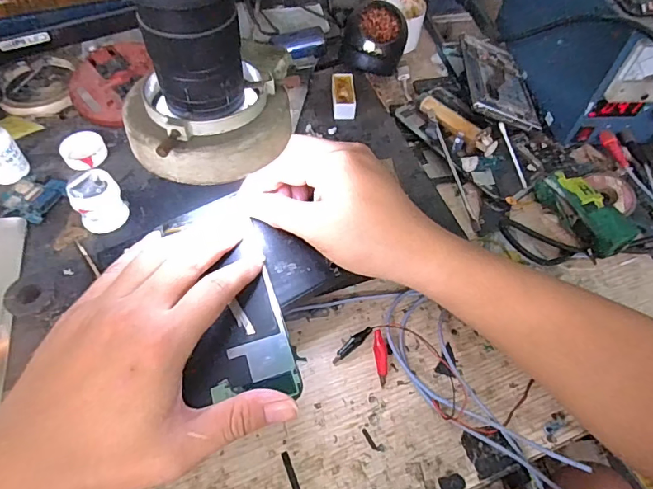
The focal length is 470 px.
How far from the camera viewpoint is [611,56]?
0.38 metres

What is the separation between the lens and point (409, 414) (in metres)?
0.32

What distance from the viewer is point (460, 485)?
30.1cm

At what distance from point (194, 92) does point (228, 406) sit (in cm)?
17.0

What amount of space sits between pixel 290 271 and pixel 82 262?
157mm

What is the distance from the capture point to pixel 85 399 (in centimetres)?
24.6

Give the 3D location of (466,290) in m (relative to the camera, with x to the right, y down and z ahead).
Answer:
(0.089, 0.029, 0.296)

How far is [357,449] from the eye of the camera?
31.1 centimetres

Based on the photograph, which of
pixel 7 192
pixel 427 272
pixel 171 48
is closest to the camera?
pixel 171 48

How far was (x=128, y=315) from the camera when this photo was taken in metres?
0.27

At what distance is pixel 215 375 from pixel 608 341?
239mm

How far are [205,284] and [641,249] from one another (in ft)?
1.21

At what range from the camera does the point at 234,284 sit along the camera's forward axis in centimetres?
29.7

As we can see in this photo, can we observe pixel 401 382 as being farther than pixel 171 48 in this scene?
Yes

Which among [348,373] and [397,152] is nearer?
[348,373]

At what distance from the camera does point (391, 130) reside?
1.461 feet

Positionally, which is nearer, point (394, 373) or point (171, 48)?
point (171, 48)

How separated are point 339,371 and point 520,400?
128 mm

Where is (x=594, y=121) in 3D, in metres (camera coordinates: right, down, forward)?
(0.252, -0.116, 0.426)

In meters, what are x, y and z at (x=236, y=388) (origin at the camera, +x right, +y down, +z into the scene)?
(-0.055, 0.088, 0.291)

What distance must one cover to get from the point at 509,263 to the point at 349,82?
25.2 cm

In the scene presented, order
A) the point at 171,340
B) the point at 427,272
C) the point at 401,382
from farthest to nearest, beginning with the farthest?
the point at 401,382
the point at 427,272
the point at 171,340

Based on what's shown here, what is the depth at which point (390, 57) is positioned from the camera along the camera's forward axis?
1.604ft
